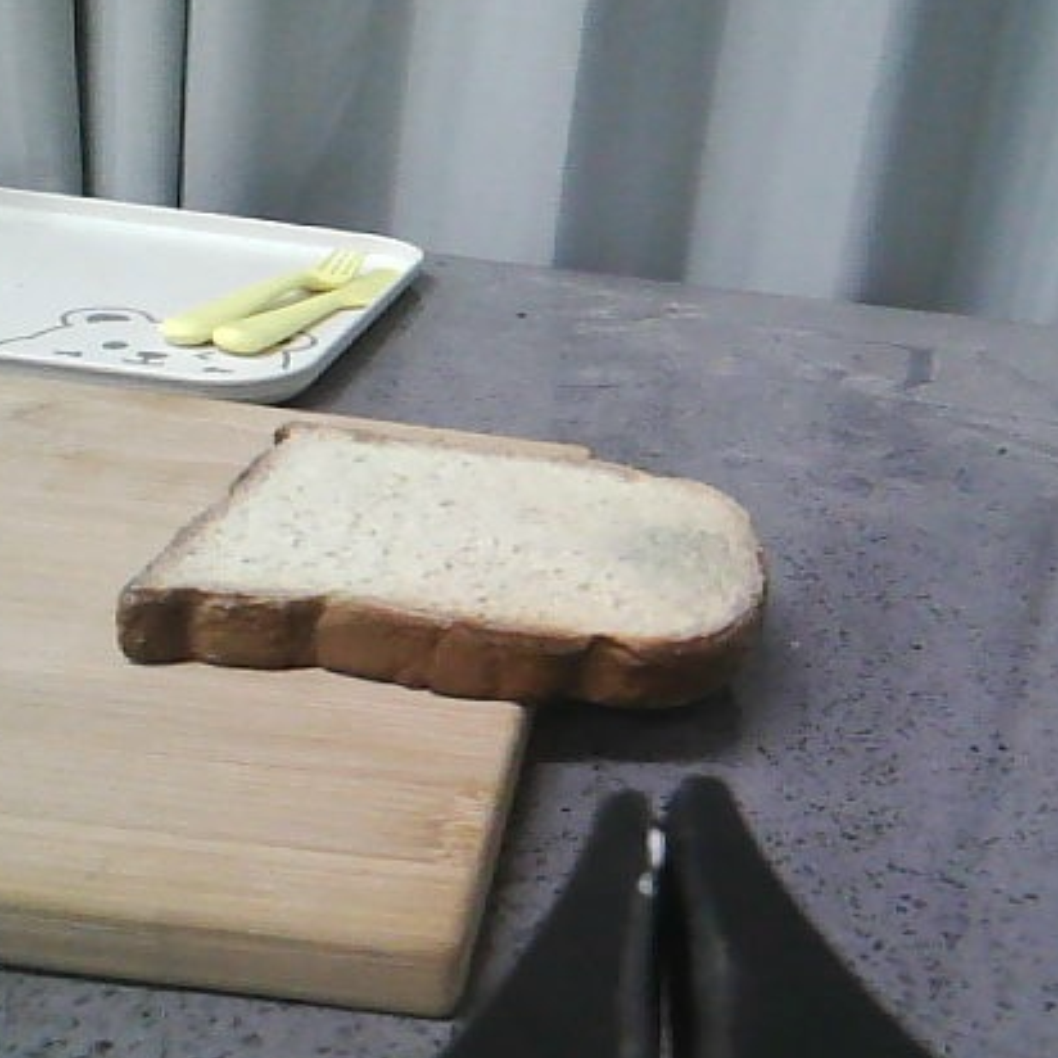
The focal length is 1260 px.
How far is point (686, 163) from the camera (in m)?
0.749
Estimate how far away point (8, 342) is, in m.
0.499
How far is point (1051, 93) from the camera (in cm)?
71.7
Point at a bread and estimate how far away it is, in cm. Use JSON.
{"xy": [468, 568], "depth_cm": 29.7}
